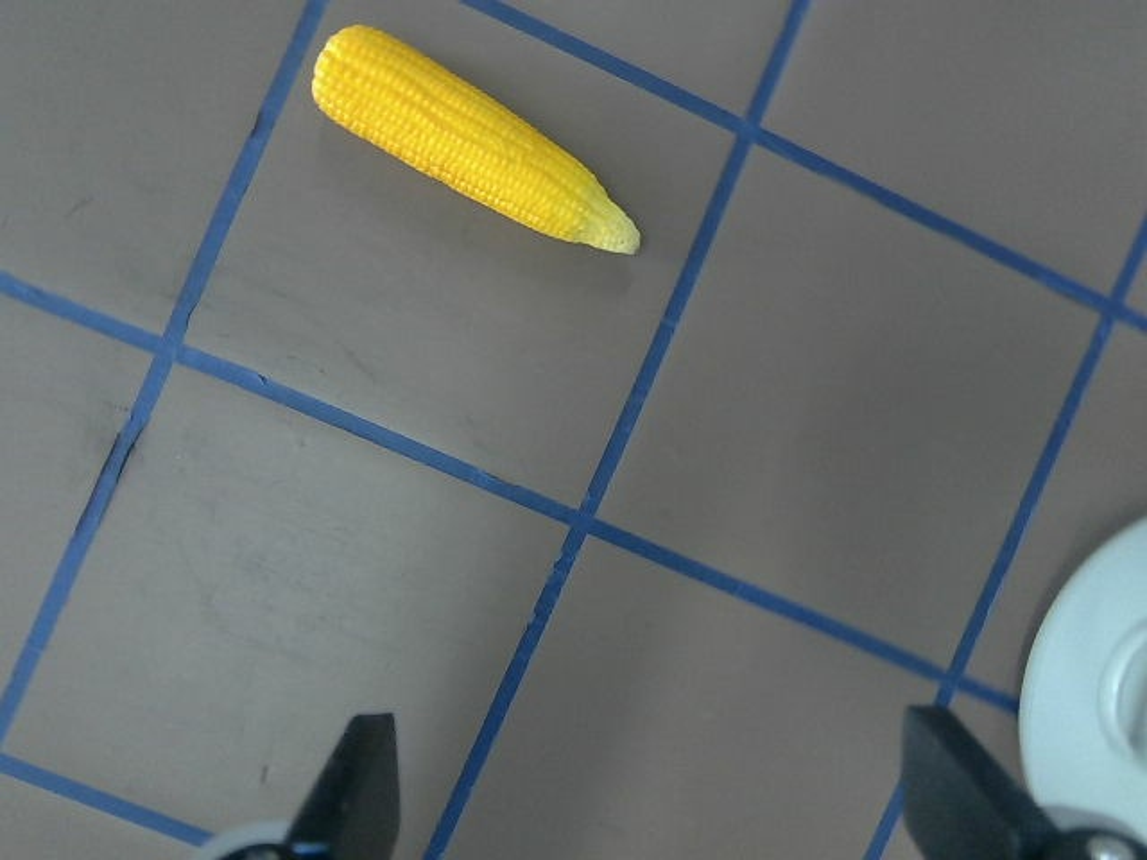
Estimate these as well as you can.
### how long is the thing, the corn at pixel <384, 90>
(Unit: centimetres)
17.9

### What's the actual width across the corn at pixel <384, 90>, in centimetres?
4.9

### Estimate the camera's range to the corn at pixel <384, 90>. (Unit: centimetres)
40.2

